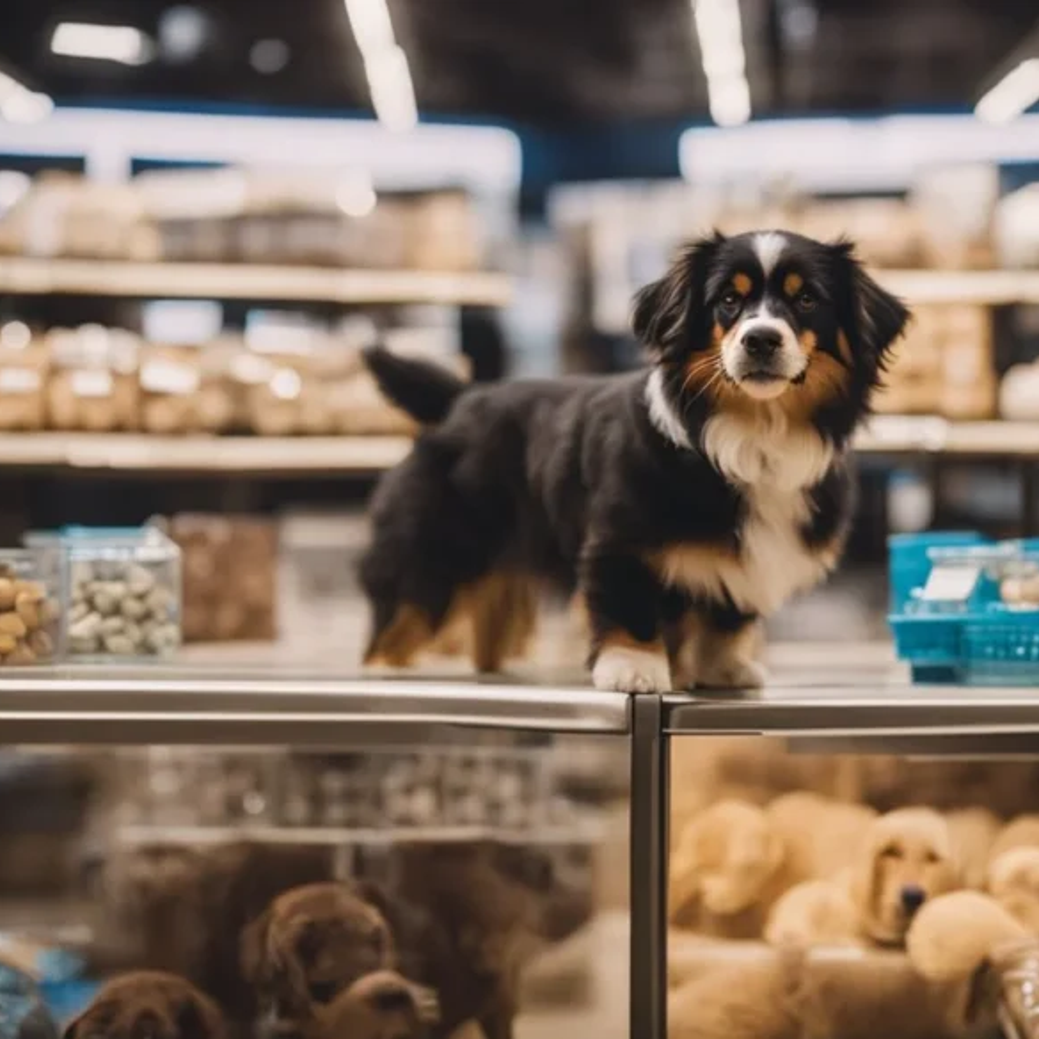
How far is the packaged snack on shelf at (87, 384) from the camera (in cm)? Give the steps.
Endpoints: (92, 325), (92, 431)
Physical span ≈ 30.7 cm
Span in the image = 431 - 325 = 106 px
Focal length ≈ 1560 px
Depth = focal length × physical span / span in the image = 1560 × 30.7 / 106 = 451.8 cm
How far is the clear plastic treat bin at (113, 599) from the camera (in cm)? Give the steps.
Endpoints: (25, 545), (177, 545)
Physical span ≈ 24.5 cm
Span in the image = 177 - 25 = 152 px
Depth = focal length × physical span / span in the image = 1560 × 24.5 / 152 = 251.4 cm
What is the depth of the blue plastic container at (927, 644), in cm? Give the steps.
Endpoints: (894, 648), (964, 648)
Physical span ≈ 10.2 cm
Span in the image = 964 - 894 = 70 px
Depth = focal length × physical span / span in the image = 1560 × 10.2 / 70 = 227.3 cm
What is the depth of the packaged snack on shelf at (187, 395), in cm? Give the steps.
Endpoints: (139, 403), (236, 403)
Physical span ≈ 28.4 cm
Span in the image = 236 - 139 = 97 px
Depth = focal length × physical span / span in the image = 1560 × 28.4 / 97 = 456.7 cm
